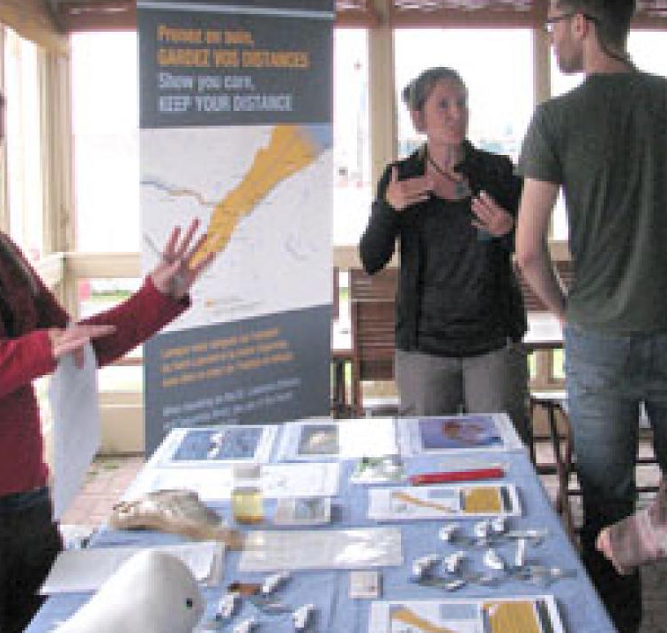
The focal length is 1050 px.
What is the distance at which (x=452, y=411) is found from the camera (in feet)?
9.80

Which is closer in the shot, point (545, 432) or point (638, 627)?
point (638, 627)

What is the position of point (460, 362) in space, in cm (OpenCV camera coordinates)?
(36, 13, 295)

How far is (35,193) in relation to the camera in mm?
5682

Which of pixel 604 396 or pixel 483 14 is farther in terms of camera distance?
pixel 483 14

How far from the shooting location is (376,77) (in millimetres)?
5728

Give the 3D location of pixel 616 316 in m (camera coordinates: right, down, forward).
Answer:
(0.65, 0.00, 2.40)

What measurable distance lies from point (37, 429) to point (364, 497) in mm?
633

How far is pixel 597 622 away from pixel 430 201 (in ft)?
5.55

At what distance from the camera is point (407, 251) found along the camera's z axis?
9.81 feet

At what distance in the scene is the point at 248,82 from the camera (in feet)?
11.4

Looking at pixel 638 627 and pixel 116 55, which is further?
pixel 116 55

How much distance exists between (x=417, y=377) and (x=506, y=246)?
1.47 feet

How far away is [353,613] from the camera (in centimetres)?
154

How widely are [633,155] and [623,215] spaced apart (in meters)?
0.14

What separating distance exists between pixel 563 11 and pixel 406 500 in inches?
47.3

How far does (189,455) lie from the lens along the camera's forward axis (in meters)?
2.40

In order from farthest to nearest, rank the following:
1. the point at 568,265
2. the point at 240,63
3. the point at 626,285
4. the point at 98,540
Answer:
the point at 568,265 > the point at 240,63 > the point at 626,285 > the point at 98,540

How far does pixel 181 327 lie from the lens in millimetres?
3431

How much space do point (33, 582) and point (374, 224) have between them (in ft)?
4.89

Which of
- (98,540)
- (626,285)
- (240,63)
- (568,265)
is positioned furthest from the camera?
(568,265)

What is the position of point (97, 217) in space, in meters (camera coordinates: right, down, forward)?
(-1.33, -0.55, 5.92)

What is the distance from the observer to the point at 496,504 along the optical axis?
195 centimetres
